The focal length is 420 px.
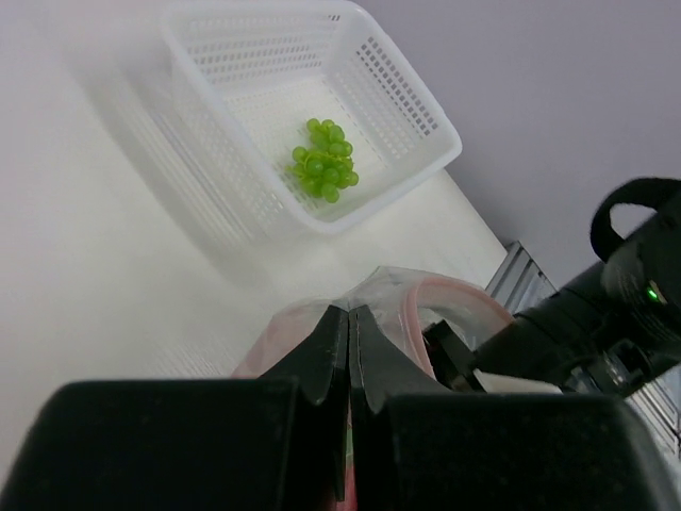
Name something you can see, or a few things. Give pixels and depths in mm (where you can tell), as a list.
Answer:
- white basket (415, 96): 599 mm
- bag (399, 293)
- pink zip strip (412, 309)

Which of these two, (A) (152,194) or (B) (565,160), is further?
(B) (565,160)

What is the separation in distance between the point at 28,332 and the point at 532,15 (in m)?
0.715

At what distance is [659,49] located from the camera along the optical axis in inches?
21.23

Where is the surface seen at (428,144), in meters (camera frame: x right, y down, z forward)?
(0.120, -0.164, 0.607)

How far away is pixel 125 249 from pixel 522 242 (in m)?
0.669

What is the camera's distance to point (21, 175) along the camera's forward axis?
0.339m

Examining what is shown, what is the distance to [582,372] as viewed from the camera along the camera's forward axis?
173mm

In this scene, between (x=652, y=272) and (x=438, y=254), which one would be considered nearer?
(x=652, y=272)

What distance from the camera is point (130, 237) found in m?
0.369

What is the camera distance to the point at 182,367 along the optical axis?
34.9 cm

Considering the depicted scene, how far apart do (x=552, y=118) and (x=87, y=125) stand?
24.94 inches

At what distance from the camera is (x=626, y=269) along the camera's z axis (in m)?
0.163

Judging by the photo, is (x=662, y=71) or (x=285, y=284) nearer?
(x=285, y=284)

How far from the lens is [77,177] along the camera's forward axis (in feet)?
1.193

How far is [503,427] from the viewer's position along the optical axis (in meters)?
0.032

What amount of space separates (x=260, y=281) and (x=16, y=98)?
269 mm

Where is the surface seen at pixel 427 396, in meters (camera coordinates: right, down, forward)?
(0.007, 0.012, 0.034)
